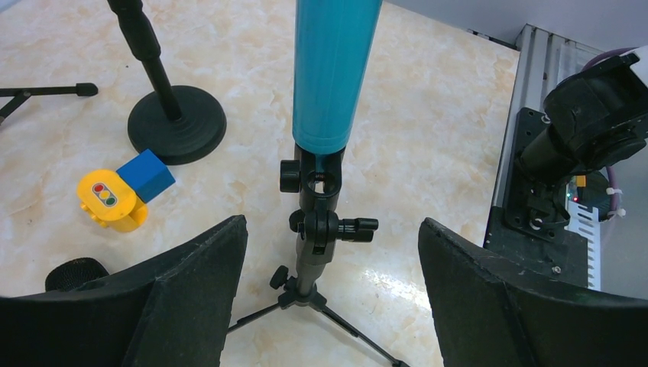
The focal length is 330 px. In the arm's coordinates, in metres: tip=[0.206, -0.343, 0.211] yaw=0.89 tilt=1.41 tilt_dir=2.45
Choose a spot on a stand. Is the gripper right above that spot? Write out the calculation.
Stand: pixel (315, 264)
Spot straight below the gripper: (327, 235)
Error right in the image: about -0.005 m
Error up in the image: about -0.005 m
Image right, in the arm's axes = (cos(yaw), sin(yaw)) = (cos(0.89), sin(0.89)) = (0.629, 0.777)
Image up, in the arm's axes = (-sin(yaw), cos(yaw)) = (-0.777, 0.629)
Move = error right * image right + error up * image up = -0.005 * (0.629, 0.777) + (-0.005) * (-0.777, 0.629) = (0.001, -0.007) m
Target = tip + move = (0.206, -0.343) + (0.001, -0.007) = (0.207, -0.350) m
Distance to move = sqrt(0.001^2 + (-0.007)^2) = 0.007 m
Lined up (within 0.02 m)? 0.007 < 0.02, so yes
